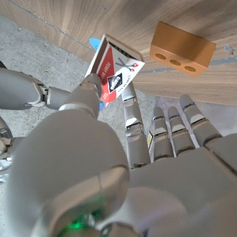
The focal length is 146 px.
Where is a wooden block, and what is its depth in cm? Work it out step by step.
Position in the image: (183, 49)
Opposite edges: (153, 39), (210, 62)
Span in the image = √((210 - 153)² + (62 - 39)²) = 61 px
Actual span ≈ 10.0 cm
Distance = focal length · actual span / span in the image = 146 · 10.0 / 61 = 23.9 cm
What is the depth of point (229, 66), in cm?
27.7
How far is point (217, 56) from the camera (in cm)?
26.3
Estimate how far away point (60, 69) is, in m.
0.69
